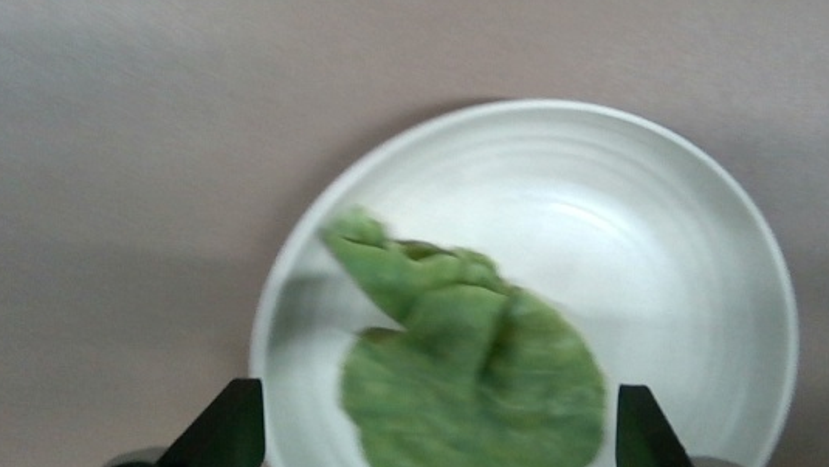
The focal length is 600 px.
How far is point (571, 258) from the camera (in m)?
0.231
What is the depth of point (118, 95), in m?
0.210
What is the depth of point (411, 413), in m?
0.228
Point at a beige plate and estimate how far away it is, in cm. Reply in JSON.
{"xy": [660, 241], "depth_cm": 23.0}
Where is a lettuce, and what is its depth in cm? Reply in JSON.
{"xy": [474, 394], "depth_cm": 22.5}
